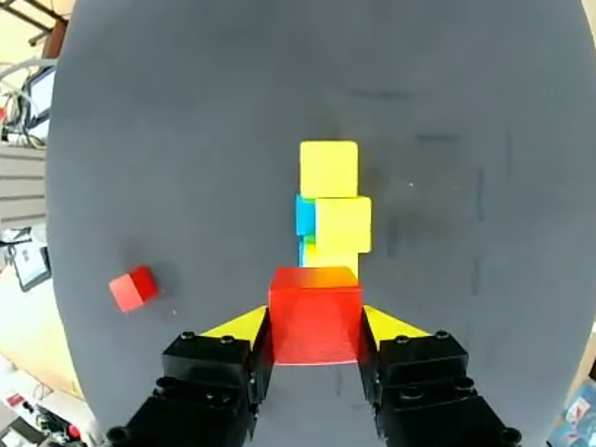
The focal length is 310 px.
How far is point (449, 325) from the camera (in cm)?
26.3
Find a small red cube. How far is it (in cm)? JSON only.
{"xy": [133, 289], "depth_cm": 22.3}
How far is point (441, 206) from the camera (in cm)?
25.7
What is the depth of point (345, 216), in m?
0.166
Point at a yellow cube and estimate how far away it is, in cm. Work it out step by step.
Location: (327, 161)
Opposite edges: (300, 169), (357, 169)
Size in pixels = 357 - 300 = 57 px
Actual size ≈ 3.0 cm
Distance from the camera = focal length · actual size / size in pixels = 310 · 3.0 / 57 = 16.3 cm
